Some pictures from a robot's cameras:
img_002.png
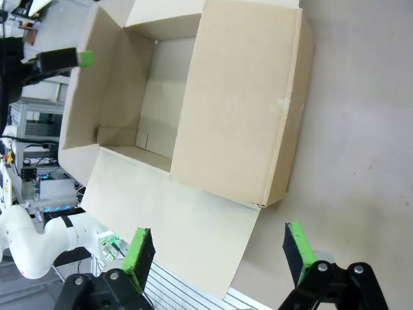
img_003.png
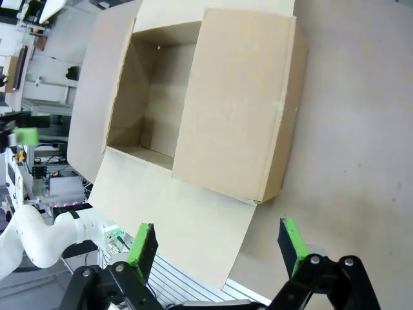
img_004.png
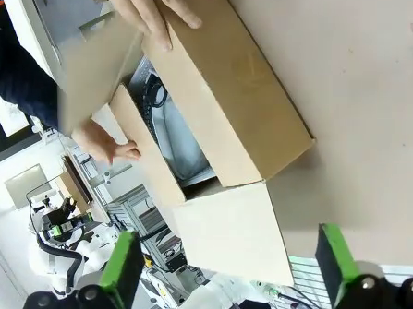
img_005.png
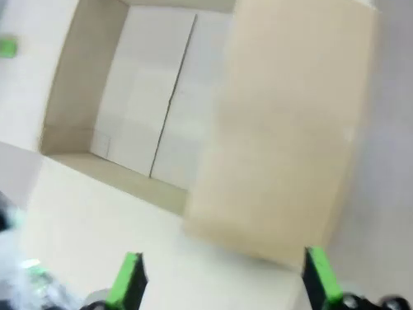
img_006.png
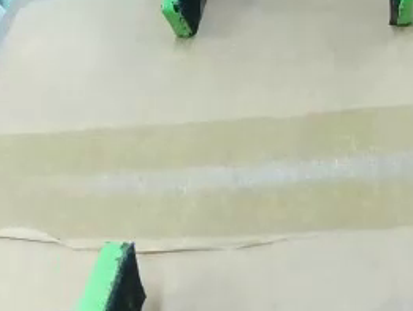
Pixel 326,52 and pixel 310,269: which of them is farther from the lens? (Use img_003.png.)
Pixel 326,52
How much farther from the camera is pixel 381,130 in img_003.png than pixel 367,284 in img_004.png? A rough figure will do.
17 cm
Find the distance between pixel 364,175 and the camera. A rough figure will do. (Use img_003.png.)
Approx. 29 cm
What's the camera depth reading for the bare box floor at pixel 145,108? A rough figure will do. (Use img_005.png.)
Approx. 41 cm
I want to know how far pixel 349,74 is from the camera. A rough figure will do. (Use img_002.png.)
Approx. 31 cm
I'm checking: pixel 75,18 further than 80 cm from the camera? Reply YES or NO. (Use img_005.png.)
NO
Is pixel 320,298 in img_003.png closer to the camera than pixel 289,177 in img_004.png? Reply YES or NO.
YES
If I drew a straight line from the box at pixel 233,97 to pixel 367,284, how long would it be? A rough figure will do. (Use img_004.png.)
Approx. 33 cm
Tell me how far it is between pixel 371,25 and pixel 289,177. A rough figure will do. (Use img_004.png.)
Approx. 31 cm
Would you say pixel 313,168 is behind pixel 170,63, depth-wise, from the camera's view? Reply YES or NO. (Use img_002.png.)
NO
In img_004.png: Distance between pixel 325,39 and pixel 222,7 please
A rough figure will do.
Approx. 16 cm
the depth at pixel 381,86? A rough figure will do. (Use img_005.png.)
Approx. 29 cm
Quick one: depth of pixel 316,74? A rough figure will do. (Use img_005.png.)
Approx. 20 cm
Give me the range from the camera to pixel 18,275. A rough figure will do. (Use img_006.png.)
Approx. 21 cm
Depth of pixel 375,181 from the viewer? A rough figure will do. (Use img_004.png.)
Approx. 39 cm
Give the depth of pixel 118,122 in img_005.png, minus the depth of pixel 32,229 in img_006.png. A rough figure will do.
20 cm
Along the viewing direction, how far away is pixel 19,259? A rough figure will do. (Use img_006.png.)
Approx. 21 cm
